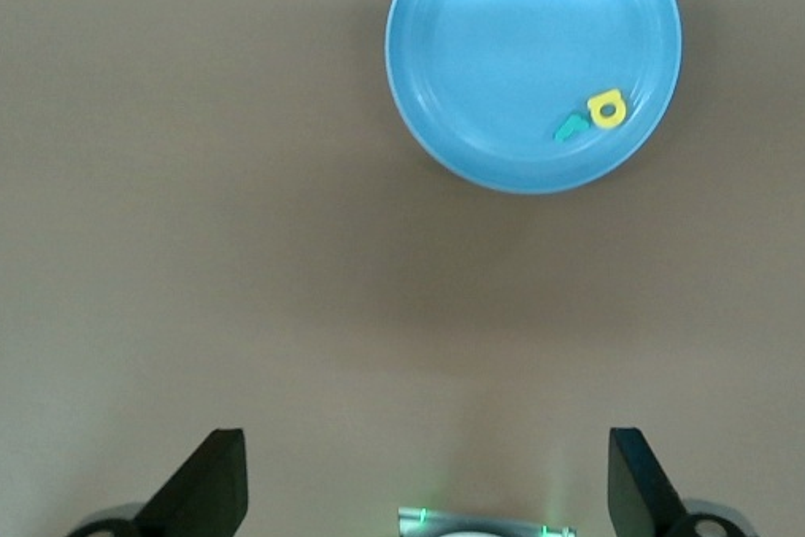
Relative to the end effector, the blue plate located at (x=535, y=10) falls on the right.
Measured in the wrist cam image, the blue plate's vertical distance from the end effector's aim line is 17.4 cm up.
The fingertips would come level with the blue plate after a forward move of 26.9 cm.
